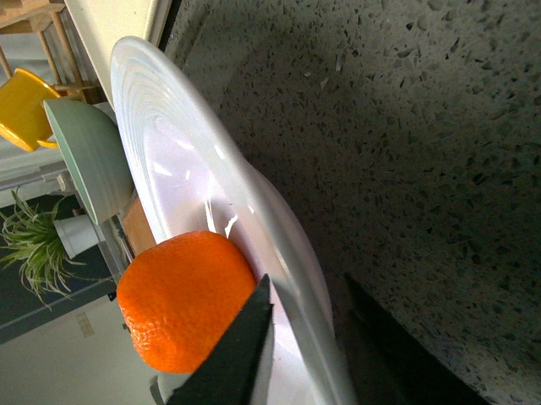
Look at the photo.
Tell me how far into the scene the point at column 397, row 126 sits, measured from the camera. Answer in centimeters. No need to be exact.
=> 8
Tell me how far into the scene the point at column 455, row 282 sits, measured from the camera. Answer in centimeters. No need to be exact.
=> 9
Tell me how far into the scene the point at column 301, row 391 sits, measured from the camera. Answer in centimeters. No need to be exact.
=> 16
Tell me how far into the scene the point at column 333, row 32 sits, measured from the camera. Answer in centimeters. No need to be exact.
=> 9
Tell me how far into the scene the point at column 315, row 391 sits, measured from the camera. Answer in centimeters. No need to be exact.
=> 8
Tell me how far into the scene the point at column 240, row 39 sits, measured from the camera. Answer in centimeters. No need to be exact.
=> 13
